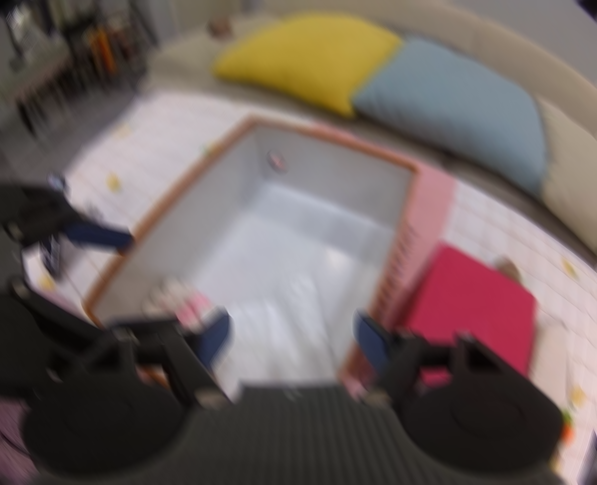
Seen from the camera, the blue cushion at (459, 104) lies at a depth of 38.6 centimeters.
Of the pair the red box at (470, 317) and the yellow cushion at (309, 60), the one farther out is the yellow cushion.
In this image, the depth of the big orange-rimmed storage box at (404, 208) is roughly 24.1 centimeters.
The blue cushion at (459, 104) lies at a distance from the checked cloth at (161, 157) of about 55.2 centimeters.
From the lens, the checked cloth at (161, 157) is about 45.2 centimeters away.
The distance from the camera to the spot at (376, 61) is 48.0 centimeters.
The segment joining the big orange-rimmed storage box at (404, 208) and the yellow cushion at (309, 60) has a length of 43.6 centimeters.
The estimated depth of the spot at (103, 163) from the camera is 46.5 centimeters.
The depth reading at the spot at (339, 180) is 32.5 centimeters.
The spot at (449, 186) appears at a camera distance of 39.5 centimeters.
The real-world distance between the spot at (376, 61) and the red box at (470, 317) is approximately 55.3 centimeters.
